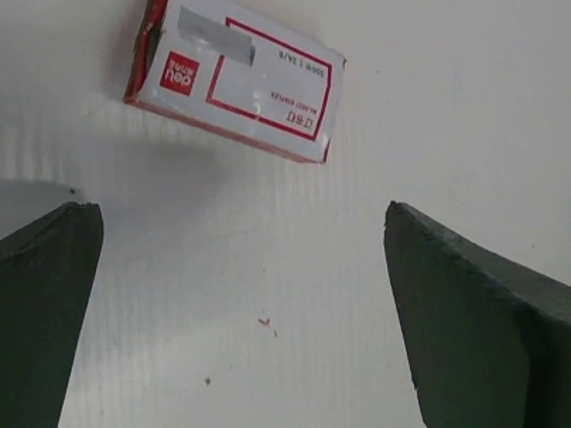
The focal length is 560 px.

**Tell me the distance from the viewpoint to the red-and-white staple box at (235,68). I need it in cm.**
16.4

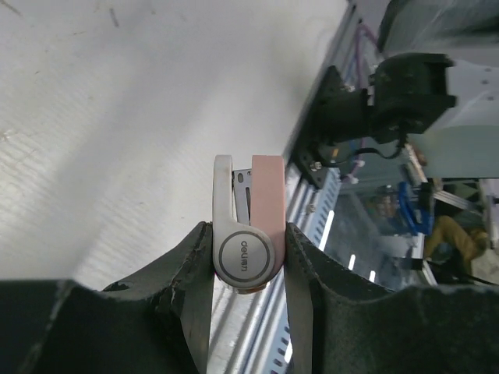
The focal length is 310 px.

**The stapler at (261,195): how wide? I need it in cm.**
3.1

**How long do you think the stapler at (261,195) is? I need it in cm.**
5.6

